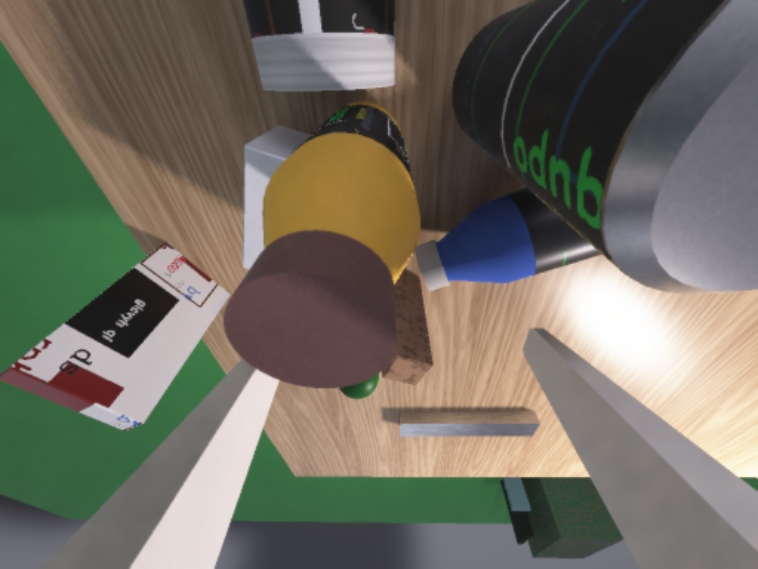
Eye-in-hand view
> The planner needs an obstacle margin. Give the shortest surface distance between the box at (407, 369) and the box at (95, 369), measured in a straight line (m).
about 0.12 metres
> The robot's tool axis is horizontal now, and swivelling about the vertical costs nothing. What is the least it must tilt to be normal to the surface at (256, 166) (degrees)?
about 90 deg
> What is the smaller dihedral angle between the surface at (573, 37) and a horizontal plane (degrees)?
about 90 deg
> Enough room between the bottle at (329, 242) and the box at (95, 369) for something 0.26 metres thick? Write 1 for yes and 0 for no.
0
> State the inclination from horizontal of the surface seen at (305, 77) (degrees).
about 8 deg
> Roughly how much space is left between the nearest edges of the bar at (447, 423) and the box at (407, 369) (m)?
about 0.18 metres
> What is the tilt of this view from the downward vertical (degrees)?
about 38 deg
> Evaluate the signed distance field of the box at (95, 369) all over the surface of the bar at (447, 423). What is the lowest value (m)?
about 0.24 metres
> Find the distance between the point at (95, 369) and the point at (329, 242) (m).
about 0.17 metres
